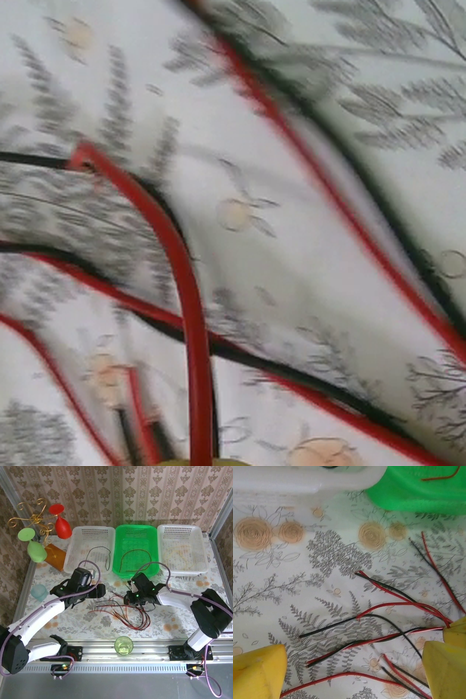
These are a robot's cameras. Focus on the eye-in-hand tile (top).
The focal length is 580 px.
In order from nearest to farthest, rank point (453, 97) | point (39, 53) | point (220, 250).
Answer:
1. point (453, 97)
2. point (220, 250)
3. point (39, 53)

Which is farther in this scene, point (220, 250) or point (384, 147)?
point (220, 250)

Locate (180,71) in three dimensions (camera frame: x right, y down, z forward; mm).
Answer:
(-14, -41, 149)

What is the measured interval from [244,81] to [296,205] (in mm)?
32

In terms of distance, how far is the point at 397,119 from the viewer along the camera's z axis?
0.12 meters

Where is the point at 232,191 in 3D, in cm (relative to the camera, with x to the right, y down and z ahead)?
(0.0, -1.0, 14.4)

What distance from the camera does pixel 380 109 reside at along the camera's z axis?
124mm

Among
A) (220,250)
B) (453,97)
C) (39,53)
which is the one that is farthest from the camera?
(39,53)

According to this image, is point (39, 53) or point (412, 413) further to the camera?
point (39, 53)

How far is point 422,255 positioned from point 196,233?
57 mm

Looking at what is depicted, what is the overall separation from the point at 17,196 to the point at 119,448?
8.9 cm

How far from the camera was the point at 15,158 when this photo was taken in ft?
0.61

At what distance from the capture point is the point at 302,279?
13.6 cm

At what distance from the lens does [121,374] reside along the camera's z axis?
0.17 meters

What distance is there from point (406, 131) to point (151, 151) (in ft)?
0.22

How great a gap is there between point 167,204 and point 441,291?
0.07 meters

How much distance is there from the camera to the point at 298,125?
0.13 metres

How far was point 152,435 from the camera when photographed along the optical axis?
6.38 inches

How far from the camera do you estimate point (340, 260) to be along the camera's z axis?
0.13 m

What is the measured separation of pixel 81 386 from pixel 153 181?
0.236 feet

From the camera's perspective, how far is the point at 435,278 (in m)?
0.12

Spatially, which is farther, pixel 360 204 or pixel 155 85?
pixel 155 85

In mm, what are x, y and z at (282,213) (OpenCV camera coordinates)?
(11, -4, 137)
